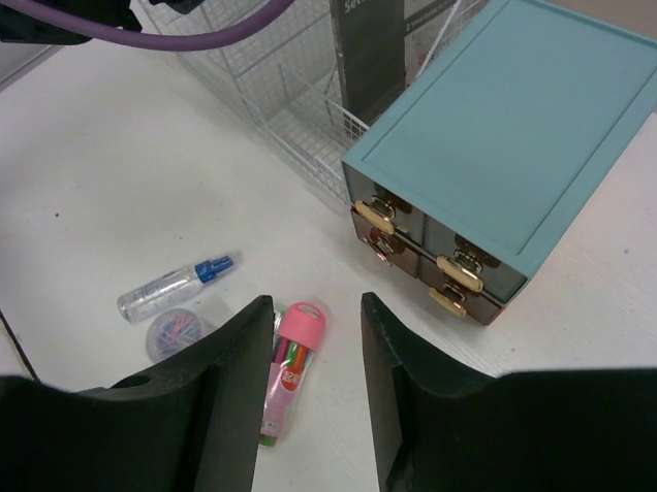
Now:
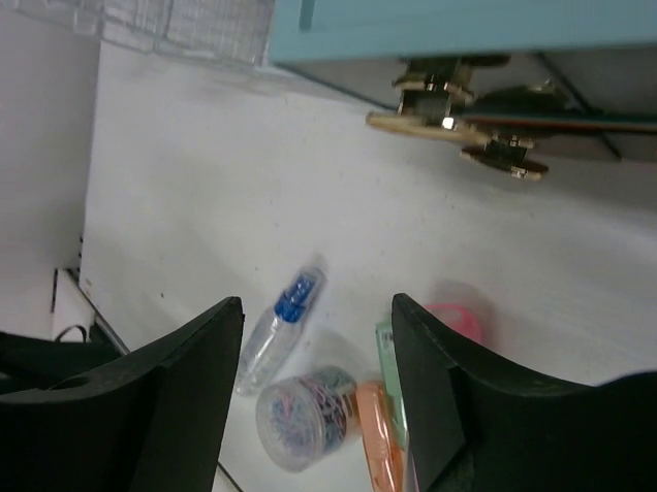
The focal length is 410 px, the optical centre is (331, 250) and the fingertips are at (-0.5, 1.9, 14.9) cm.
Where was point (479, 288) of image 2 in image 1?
[331, 308]
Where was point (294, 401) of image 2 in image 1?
[188, 326]
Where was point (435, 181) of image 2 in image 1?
[334, 247]
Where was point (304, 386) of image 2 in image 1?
[200, 319]
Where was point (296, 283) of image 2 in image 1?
[222, 259]
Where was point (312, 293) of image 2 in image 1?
[225, 271]
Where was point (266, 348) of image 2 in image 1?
[171, 287]
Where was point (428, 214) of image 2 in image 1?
[322, 261]
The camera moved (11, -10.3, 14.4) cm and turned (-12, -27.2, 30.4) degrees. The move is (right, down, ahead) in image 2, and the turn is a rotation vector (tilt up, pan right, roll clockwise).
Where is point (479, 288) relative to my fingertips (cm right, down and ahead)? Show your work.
Same point in image 1: (331, 308)
Lens distortion: small
Corrected for the turn = (331, 308) rotated by (12, 27.2, -30.4) degrees = (542, 161)
Shift in y = 161 - 288 = -127 px
Pixels from centre = 161 - 250 = -89 px
Depth = (focal length × move down - pixels from centre × move ahead) / shift = (410 × (-10.3) - (-89) × 14.4) / (-127) = (-4223 - (-1281.6)) / (-127) = -2941.4 / (-127) = 23.2 cm
Right of the camera = (x - centre x) × depth / focal length = (479 - 331) × 23.2 / 410 = 8.4 cm
Down from the camera = (y - centre y) × depth / focal length = (288 - 250) × 23.2 / 410 = 2.2 cm
Offset = (right, down, depth) - fingertips = (8.4, 2.2, 23.2) - (-0.5, 1.9, 14.9) = (8.9, 0.3, 8.3) cm
If I closed now, would that point be between the fingertips? no
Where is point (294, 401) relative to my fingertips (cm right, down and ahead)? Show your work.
Same point in image 1: (188, 326)
Lens distortion: small
Corrected for the turn = (188, 326) rotated by (12, 27.2, -30.4) degrees = (414, 249)
Shift in y = 249 - 401 = -152 px
Pixels from centre = 249 - 250 = -1 px
Depth = (focal length × move down - pixels from centre × move ahead) / shift = (410 × (-10.3) - (-1) × 14.4) / (-152) = (-4223 - (-14.4)) / (-152) = -4208.6 / (-152) = 27.7 cm
Right of the camera = (x - centre x) × depth / focal length = (294 - 331) × 27.7 / 410 = -2.5 cm
Down from the camera = (y - centre y) × depth / focal length = (401 - 250) × 27.7 / 410 = 10.2 cm
Offset = (right, down, depth) - fingertips = (-2.5, 10.2, 27.7) - (-0.5, 1.9, 14.9) = (-2.0, 8.3, 12.8) cm
If I closed now, would that point be between the fingertips? no
